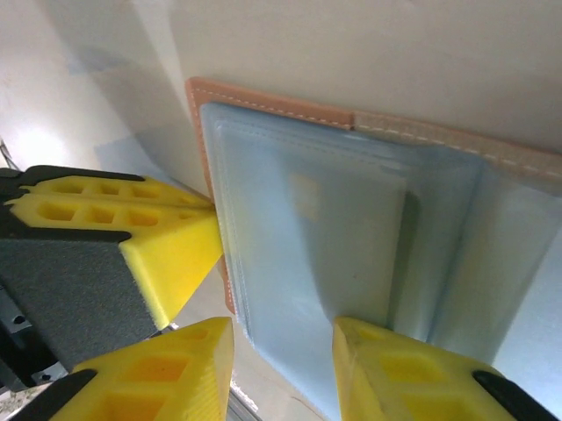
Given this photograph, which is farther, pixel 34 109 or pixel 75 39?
pixel 34 109

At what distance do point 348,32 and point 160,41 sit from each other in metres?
0.069

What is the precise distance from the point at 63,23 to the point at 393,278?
0.575ft

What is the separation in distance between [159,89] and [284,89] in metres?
0.060

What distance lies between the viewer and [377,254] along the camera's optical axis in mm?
74

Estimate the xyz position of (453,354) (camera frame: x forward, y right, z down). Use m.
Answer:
(0.068, 0.035, 0.029)

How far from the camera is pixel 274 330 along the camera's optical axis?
0.386 feet

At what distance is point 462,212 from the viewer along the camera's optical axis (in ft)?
0.205

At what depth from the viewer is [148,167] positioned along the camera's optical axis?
0.158 meters

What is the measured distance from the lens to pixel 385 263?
74 millimetres

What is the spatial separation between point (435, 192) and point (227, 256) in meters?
0.076

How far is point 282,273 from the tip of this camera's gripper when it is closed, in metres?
0.017

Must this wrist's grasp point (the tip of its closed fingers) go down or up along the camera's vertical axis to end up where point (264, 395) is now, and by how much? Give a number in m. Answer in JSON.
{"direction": "down", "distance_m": 0.068}

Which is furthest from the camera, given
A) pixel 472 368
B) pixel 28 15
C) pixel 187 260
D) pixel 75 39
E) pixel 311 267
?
pixel 28 15

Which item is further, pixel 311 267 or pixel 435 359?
pixel 311 267

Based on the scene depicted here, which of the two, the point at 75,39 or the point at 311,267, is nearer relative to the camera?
the point at 311,267

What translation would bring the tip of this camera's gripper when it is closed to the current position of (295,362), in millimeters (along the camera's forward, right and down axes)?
(24, 4, 19)

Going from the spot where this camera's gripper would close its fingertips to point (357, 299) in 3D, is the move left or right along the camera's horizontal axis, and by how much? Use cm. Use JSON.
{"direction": "right", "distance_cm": 1.8}

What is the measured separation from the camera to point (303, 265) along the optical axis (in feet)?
0.301

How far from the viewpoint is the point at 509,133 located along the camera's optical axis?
0.054 m

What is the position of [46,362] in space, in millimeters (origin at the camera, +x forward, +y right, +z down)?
(108, -74, 48)

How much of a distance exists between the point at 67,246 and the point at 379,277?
0.079 metres

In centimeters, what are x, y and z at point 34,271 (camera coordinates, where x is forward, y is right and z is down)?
(9.0, -6.5, 1.6)

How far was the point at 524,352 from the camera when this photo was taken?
0.065 m

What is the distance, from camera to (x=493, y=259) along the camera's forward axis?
6.2 centimetres

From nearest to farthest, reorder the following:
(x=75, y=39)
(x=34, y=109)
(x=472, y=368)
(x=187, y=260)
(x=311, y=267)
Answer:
(x=472, y=368) → (x=311, y=267) → (x=187, y=260) → (x=75, y=39) → (x=34, y=109)

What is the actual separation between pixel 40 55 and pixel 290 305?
20.5 cm
